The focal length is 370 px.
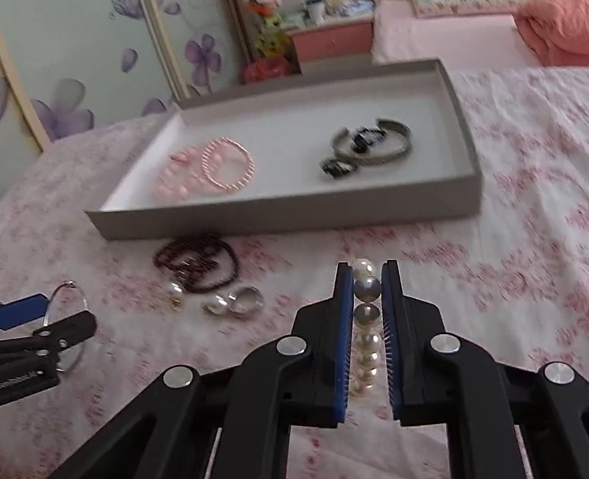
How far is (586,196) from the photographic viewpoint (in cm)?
19.3

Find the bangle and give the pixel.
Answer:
(84,300)

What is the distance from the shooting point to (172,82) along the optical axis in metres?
1.541

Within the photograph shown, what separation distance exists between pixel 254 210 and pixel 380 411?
5.80 inches

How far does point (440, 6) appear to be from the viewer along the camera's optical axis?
1331 millimetres

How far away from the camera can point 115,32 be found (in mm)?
1167

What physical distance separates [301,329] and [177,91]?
1.728 metres

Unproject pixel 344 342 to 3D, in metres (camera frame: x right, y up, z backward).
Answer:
(0.011, -0.024, -0.084)

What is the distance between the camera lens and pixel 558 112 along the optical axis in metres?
0.260

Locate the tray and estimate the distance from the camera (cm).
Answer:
(278, 220), 24.7 cm

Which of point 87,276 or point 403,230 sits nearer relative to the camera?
point 403,230

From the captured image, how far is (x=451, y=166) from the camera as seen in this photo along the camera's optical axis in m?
0.253

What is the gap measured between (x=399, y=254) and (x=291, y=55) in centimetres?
203.2

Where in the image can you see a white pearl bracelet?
(368, 348)

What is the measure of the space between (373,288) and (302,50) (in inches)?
77.70

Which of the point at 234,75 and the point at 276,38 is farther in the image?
the point at 234,75

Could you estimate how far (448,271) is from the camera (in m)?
0.197

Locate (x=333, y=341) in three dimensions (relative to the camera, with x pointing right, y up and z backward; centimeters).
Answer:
(0.8, -2.4, -8.5)

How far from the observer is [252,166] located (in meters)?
0.321

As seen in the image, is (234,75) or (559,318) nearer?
(559,318)
